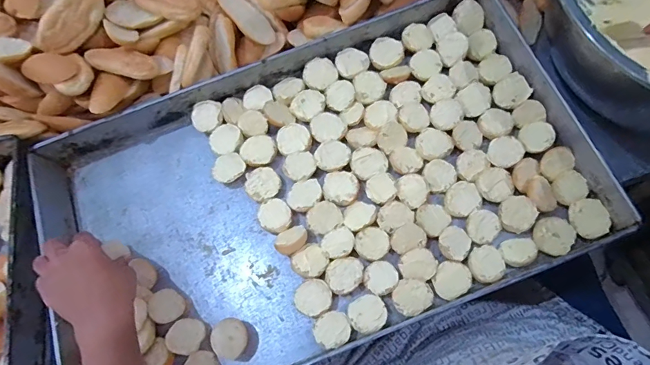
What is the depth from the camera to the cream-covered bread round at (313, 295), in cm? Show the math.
Edge pixels: (293, 298), (332, 298)
Real size parallel to the image plane ≈ 4.5 cm
Size in the image = 332 − 293 = 39 px
Focal length ≈ 390 px
Depth = focal length × real size ÷ size in the image = 390 × 4.5 ÷ 39 = 45.0 cm
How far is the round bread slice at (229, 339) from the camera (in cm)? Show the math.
Edge pixels: (229, 317), (229, 360)
Real size parallel to the image plane ≈ 4.8 cm
Size in the image = 360 − 317 = 43 px
Depth = focal length × real size ÷ size in the image = 390 × 4.8 ÷ 43 = 43.5 cm
